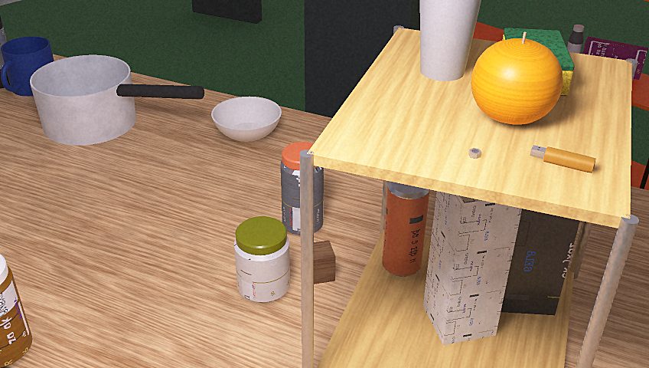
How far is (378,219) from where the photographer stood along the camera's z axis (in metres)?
1.065

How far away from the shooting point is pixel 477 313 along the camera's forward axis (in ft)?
2.713

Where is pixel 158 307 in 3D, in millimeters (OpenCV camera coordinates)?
(-212, 158, 907)

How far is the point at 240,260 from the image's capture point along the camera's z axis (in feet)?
2.894

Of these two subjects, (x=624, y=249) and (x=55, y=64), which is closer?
(x=624, y=249)

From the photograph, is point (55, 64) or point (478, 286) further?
point (55, 64)

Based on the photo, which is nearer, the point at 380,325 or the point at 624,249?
the point at 624,249

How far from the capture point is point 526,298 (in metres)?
0.874

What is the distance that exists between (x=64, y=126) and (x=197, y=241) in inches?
14.71

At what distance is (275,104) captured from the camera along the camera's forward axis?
1276 millimetres

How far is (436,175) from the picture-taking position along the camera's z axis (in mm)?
593

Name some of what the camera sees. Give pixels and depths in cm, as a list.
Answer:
- box (468, 266): 77.9 cm
- jar (262, 259): 87.0 cm

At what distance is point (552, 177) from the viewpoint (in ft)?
1.944

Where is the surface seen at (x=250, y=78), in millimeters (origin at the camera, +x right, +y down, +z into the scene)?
(-363, -517, 3480)

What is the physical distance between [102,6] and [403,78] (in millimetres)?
3923

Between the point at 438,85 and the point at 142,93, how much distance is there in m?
0.627

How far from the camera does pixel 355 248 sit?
101.0 cm

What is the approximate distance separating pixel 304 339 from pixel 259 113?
25.01 inches
